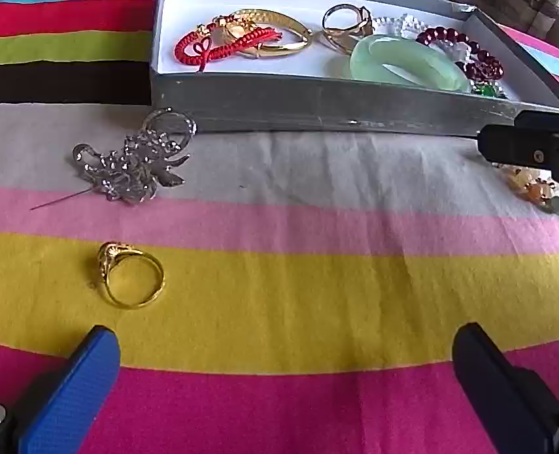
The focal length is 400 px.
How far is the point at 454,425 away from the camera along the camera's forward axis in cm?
11.6

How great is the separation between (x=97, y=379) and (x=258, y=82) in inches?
5.11

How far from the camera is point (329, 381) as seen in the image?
0.399ft

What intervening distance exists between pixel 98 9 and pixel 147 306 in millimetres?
260

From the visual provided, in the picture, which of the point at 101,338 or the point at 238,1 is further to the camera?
the point at 238,1

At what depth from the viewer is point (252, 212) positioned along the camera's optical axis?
0.159 meters

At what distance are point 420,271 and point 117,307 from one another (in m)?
0.114

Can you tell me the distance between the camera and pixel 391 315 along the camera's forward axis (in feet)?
0.458

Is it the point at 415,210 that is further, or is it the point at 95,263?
the point at 415,210

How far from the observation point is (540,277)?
0.162 metres

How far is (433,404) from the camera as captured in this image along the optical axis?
0.394 feet

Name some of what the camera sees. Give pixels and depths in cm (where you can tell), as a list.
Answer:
- tray [321,108]: 18.2 cm
- silver brooch [135,166]: 15.4 cm
- gold ring [129,274]

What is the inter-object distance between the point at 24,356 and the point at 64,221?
56 mm

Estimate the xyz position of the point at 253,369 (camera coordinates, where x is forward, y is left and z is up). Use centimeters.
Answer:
(12.1, 0.8, -4.5)

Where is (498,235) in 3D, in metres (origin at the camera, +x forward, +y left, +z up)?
(0.174, -0.106, -0.005)

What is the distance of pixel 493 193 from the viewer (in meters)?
0.193

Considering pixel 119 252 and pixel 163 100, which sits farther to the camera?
pixel 163 100

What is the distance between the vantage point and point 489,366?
0.087 meters
